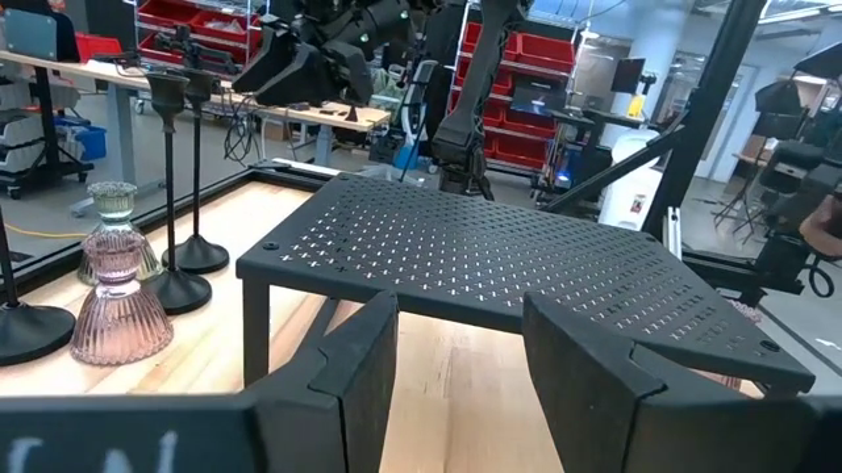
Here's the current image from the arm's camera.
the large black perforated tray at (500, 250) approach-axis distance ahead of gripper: 198 mm.
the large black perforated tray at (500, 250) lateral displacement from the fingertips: Right by 45 mm.
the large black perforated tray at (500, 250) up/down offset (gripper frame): Down by 59 mm.
